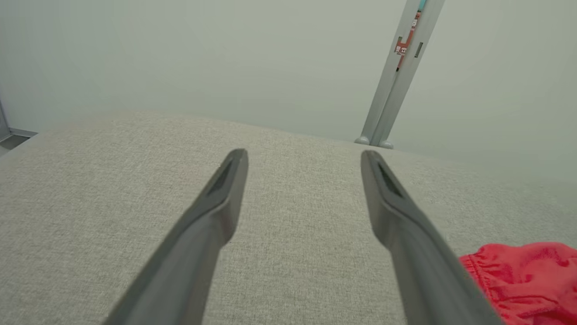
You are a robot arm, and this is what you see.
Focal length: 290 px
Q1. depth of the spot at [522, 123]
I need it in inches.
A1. 27.8 inches

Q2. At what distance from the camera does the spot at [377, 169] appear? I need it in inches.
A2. 3.6 inches

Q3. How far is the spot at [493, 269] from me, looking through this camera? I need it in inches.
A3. 8.0 inches

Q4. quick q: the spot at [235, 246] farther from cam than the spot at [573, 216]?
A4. no

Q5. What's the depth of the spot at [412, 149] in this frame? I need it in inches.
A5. 30.2 inches

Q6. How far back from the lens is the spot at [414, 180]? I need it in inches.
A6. 14.4 inches

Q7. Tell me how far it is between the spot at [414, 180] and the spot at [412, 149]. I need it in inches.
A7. 17.4 inches

